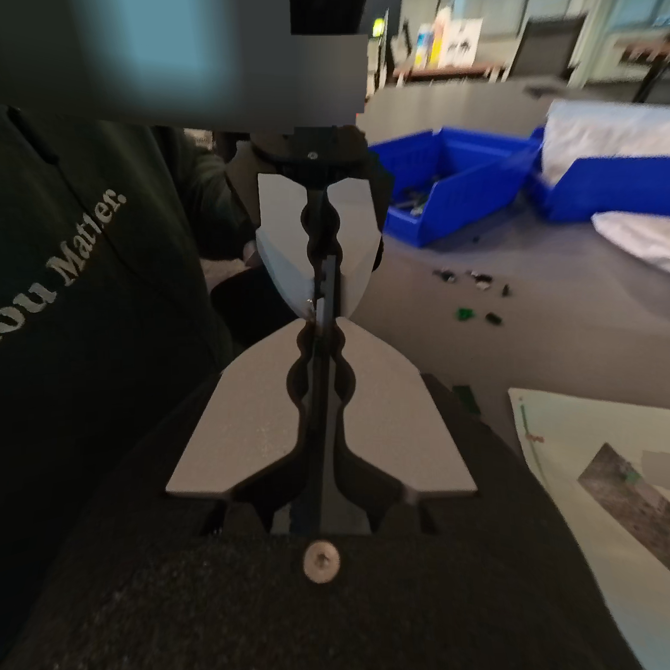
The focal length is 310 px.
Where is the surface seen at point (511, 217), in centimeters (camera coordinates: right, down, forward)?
(31.6, -20.9, 57.9)

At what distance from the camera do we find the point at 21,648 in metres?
0.04

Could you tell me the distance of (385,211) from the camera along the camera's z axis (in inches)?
6.97

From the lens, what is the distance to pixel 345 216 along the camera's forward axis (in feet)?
0.55

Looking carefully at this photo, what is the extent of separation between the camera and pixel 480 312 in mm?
386

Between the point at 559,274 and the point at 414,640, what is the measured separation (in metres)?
0.51

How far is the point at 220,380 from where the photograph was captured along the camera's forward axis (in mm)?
91

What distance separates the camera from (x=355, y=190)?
0.18 meters

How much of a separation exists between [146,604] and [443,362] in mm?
318

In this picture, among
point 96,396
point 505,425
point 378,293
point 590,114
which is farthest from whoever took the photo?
point 590,114

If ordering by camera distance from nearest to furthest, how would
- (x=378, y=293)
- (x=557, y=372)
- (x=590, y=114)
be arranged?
(x=557, y=372) → (x=378, y=293) → (x=590, y=114)

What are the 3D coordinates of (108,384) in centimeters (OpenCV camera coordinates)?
(-13.7, 3.0, 18.2)

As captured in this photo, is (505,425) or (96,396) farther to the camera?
(505,425)

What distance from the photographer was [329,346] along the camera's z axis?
0.13m

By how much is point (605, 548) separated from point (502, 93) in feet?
5.18

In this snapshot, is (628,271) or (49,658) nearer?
(49,658)

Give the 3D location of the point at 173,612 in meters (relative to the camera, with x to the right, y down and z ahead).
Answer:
(-0.023, 0.039, 0.042)

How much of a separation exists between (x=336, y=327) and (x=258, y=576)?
84 millimetres

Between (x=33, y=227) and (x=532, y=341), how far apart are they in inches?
16.54

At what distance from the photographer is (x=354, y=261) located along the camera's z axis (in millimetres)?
154

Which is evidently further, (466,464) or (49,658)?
(466,464)

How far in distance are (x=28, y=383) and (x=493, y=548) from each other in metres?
0.20

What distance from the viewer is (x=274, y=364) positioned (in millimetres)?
98
